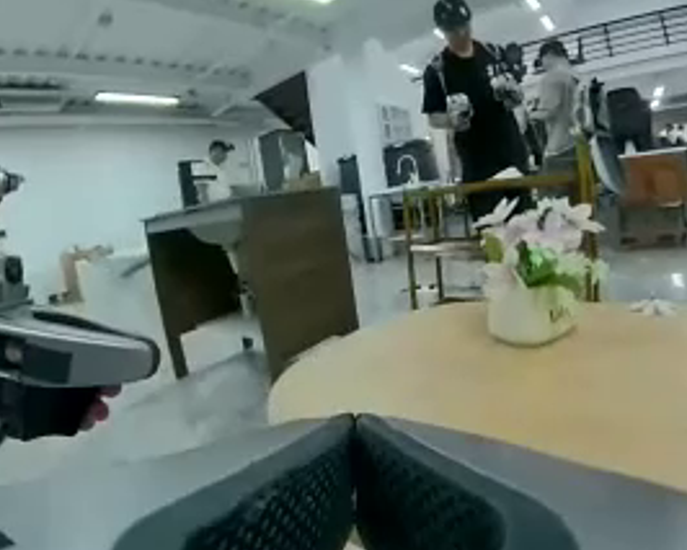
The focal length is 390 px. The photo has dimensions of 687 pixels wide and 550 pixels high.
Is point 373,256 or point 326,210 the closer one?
point 326,210

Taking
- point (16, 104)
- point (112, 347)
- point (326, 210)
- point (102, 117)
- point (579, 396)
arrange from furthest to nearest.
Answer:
1. point (102, 117)
2. point (16, 104)
3. point (326, 210)
4. point (579, 396)
5. point (112, 347)

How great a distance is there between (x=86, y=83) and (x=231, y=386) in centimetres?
505.8

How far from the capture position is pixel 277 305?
128.6 centimetres

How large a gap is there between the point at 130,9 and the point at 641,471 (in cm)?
453.1

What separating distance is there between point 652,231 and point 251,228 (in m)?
3.159

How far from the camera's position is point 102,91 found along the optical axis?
4263 mm

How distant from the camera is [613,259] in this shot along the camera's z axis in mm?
2535

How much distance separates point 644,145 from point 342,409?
3.950 m

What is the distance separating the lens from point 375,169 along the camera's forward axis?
173.28 inches

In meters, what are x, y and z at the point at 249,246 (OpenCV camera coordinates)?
(-0.293, -0.086, 1.190)

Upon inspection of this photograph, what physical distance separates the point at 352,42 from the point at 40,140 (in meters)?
4.402

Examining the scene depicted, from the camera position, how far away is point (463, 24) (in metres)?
1.438

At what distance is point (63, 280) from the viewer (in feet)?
15.630

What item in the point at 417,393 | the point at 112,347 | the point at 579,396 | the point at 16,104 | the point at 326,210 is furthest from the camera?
the point at 16,104

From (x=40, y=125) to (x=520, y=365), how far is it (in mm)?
6182

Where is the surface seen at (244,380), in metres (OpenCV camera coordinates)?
(-0.428, 0.460, 1.653)

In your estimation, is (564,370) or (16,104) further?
(16,104)

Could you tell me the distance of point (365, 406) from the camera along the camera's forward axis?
414 mm

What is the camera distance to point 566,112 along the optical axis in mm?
2422

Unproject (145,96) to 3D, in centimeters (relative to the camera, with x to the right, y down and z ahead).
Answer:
(-273.9, -237.5, 468.2)

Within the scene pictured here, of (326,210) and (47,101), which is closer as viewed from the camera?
(326,210)

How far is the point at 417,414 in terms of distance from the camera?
38.0cm
